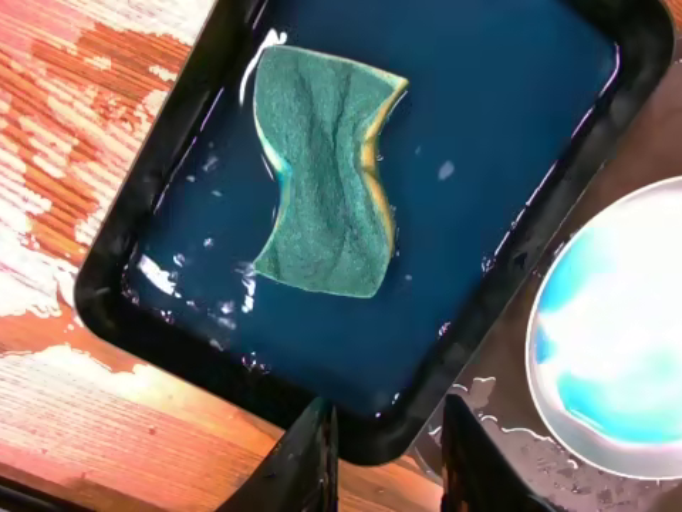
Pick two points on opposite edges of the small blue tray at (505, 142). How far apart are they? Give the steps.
Actual span: about 19.2 cm
Edge pixels: (184, 68), (540, 252)
Apparent span = sqrt((540 - 184)^2 + (252 - 68)^2) = 401 px
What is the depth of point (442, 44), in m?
0.237
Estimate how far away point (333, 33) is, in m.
0.233
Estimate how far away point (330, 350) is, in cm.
27.0
